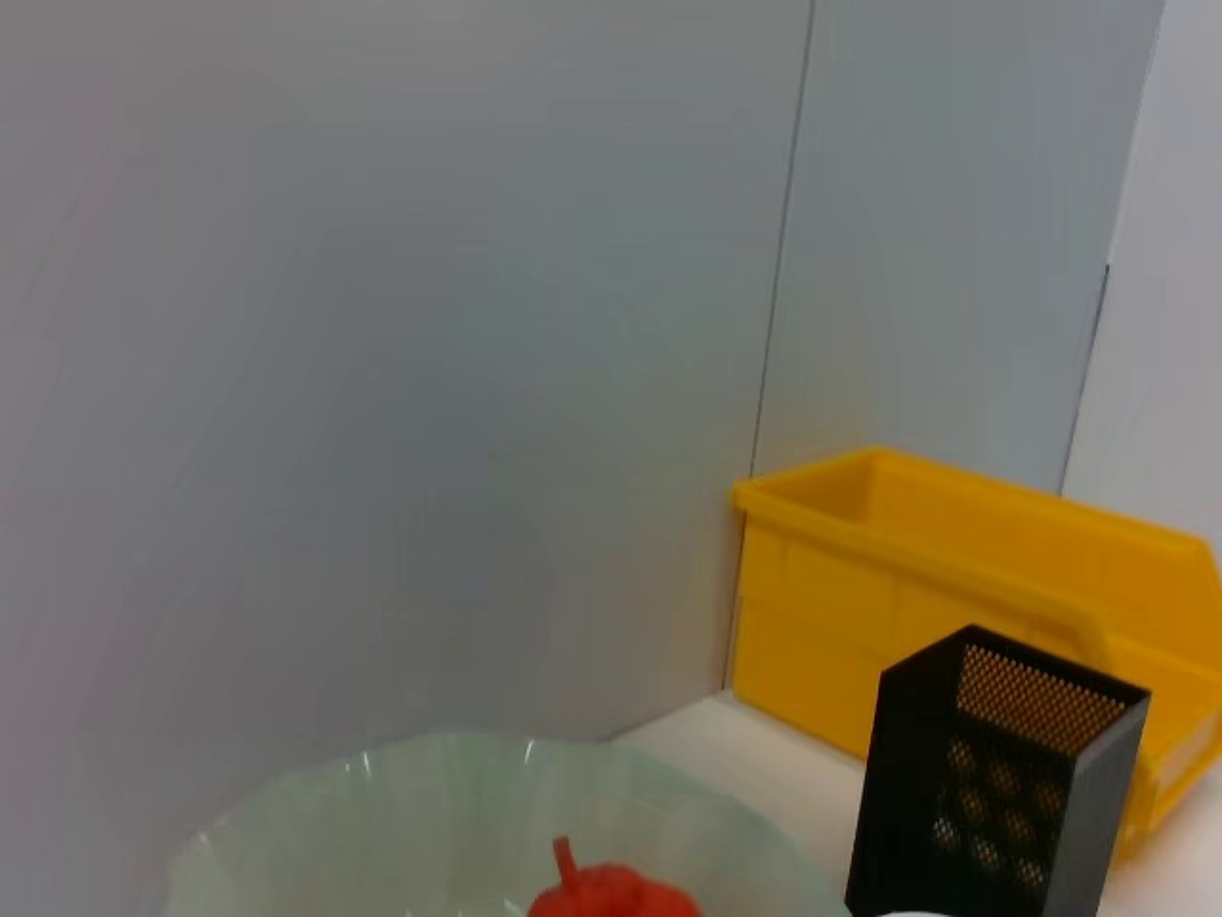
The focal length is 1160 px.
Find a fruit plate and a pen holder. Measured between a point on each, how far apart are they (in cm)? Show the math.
Fruit plate: pixel (382, 824), depth ≈ 42.7 cm
Pen holder: pixel (993, 784), depth ≈ 39.5 cm
Offset across the image ≈ 21.3 cm
Depth offset = 42.7 − 39.5 = 3.2 cm
Distance = √(offset across the image² + depth offset²) = √(21.3² + 3.2²) = 21.5 cm
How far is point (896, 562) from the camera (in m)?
0.526
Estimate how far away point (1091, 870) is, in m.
0.425
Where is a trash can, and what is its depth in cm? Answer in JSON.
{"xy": [917, 572], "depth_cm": 52.2}
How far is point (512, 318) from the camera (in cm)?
44.2
